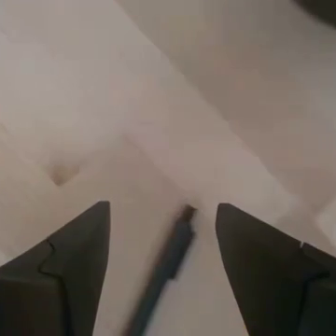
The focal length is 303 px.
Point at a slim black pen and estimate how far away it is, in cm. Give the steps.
Position in the image: (162, 266)
Opposite edges: (153, 269), (174, 279)
Apparent span = sqrt((174 - 153)^2 + (279 - 269)^2) = 23 px
Actual span: about 1.4 cm
Distance from the camera = focal length * actual span / apparent span = 303 * 1.4 / 23 = 18.4 cm
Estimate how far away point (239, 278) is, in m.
0.085
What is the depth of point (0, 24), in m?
0.178
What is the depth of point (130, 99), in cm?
18.1
